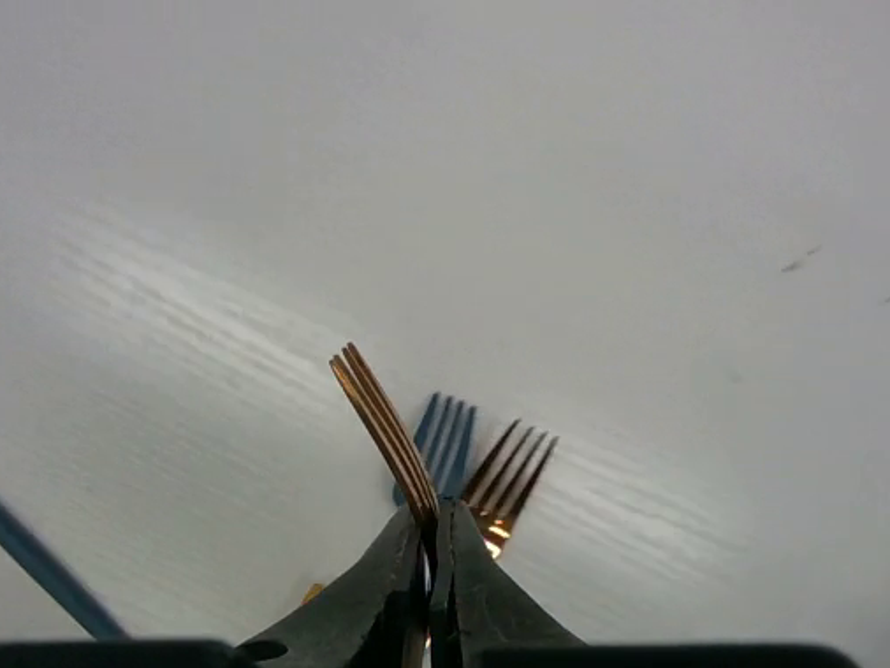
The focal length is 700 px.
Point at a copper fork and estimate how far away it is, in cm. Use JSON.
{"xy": [496, 505], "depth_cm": 25.9}
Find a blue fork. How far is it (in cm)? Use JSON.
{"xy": [442, 438], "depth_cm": 25.4}
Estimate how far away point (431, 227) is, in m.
0.262
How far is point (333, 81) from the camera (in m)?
0.259
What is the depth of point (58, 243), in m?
0.247
